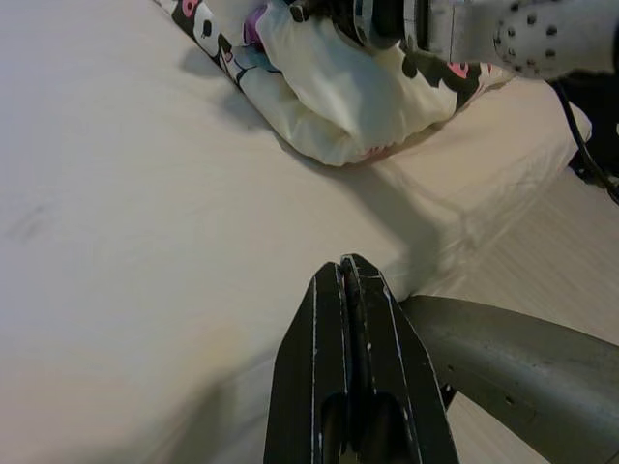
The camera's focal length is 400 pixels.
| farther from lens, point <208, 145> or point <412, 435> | point <208, 145> |
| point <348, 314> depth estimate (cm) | 8.6 |
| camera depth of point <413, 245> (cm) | 35.4 |
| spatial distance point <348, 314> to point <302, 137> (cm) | 27.4 |
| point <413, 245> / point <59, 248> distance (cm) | 26.8 |
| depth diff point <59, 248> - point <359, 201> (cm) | -12.3 |
